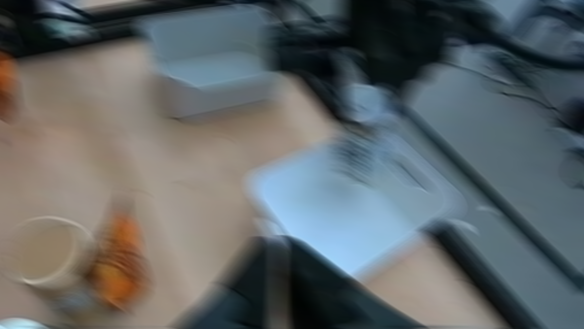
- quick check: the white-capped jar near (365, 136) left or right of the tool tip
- Right, as far as I can tell.
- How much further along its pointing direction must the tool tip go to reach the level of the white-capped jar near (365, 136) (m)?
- 0.278 m ahead.
